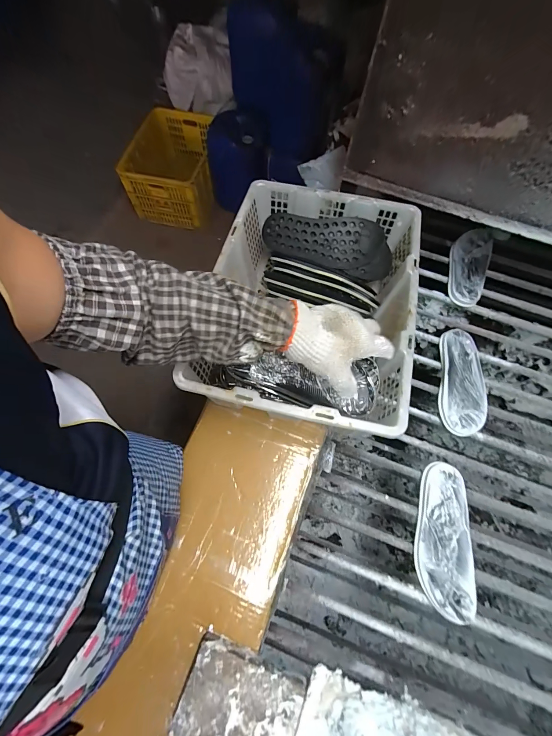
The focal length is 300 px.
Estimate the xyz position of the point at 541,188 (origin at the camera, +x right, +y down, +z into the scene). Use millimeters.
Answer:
(476, -321, 539)

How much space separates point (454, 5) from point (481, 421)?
0.669m

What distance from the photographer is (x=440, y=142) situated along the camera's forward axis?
0.536m

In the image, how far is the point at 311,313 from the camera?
35.9cm

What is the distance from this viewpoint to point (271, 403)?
43.7cm

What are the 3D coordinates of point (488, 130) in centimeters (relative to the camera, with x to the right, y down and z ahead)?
(35.4, -39.6, 50.1)

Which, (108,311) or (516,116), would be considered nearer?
(108,311)

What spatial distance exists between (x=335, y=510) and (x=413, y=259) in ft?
2.947

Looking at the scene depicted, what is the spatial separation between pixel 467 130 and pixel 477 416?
20.87 inches

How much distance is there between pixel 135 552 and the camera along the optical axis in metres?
0.304

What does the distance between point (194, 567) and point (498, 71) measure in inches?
35.39

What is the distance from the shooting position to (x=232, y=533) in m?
0.517

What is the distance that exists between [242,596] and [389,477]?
0.823m

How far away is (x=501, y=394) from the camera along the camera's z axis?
1.007 m

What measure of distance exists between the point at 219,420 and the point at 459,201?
660 mm

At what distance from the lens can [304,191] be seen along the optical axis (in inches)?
25.12

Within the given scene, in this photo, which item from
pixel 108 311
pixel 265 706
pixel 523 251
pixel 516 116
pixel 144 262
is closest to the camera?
pixel 108 311

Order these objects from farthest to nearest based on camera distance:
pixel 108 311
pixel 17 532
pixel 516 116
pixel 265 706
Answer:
pixel 516 116, pixel 265 706, pixel 108 311, pixel 17 532

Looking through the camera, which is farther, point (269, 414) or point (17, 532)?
point (269, 414)

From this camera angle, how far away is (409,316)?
500mm

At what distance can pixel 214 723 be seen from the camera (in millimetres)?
404

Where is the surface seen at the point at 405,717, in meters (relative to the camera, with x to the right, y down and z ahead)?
(0.169, 0.455, 0.392)

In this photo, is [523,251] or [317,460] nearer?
[317,460]
